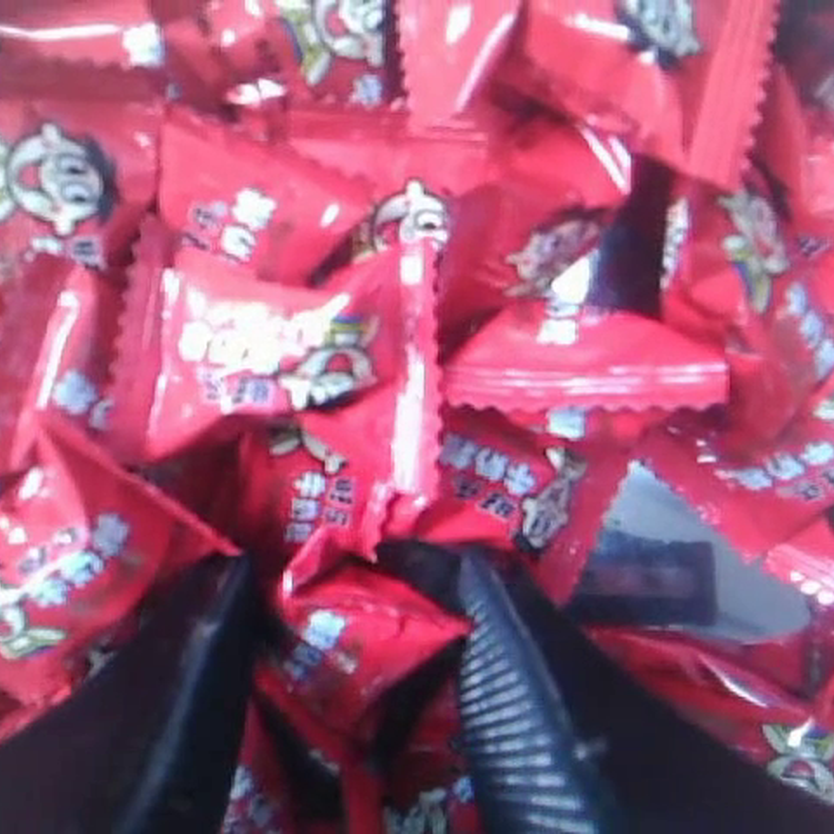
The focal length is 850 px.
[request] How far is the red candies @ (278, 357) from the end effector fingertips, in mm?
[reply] About 40 mm.
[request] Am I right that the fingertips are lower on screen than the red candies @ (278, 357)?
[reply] Yes.
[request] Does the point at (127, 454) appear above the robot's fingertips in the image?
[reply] Yes.
